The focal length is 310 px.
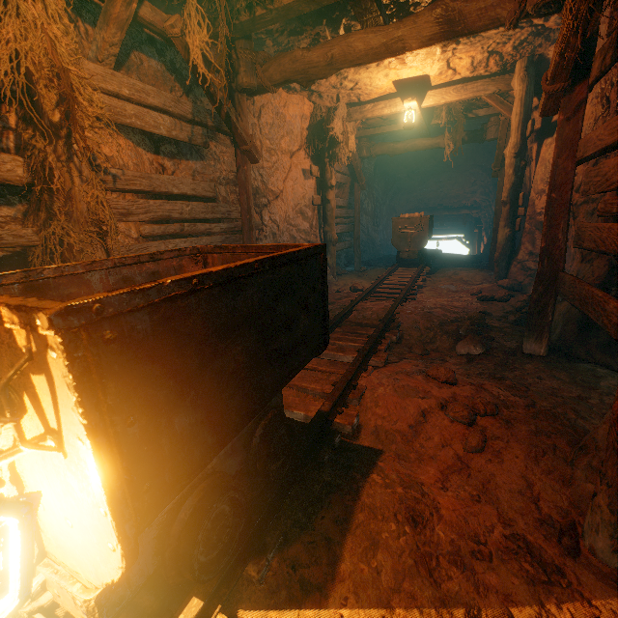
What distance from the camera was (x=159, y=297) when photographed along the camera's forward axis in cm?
86

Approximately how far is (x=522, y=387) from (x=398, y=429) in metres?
1.45

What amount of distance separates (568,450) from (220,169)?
5.55 m

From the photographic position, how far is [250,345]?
1.28 metres

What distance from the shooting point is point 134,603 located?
4.48 feet

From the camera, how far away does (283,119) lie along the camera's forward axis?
678cm

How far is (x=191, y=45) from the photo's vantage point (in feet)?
10.5

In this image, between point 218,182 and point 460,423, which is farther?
point 218,182

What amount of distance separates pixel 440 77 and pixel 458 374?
6574mm

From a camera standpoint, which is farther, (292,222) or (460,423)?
(292,222)

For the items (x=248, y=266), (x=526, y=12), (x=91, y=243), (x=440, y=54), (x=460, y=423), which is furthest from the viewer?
(x=440, y=54)

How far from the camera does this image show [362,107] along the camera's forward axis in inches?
296

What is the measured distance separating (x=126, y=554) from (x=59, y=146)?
3.19 metres

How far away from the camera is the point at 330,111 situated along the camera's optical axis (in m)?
7.48

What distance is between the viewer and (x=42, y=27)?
2402 millimetres

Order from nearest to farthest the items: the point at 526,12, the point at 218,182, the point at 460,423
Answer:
the point at 460,423, the point at 526,12, the point at 218,182

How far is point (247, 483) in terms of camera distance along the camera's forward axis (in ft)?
6.36

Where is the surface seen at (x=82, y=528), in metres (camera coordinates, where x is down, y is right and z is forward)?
(0.64, -0.66, 0.89)

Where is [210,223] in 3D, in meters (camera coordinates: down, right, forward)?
(-1.30, -1.51, 4.71)

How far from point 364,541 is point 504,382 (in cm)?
229

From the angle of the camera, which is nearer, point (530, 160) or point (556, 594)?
point (556, 594)

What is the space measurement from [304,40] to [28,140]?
422 centimetres

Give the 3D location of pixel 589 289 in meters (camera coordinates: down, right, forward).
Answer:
(-0.17, 2.38, 2.62)
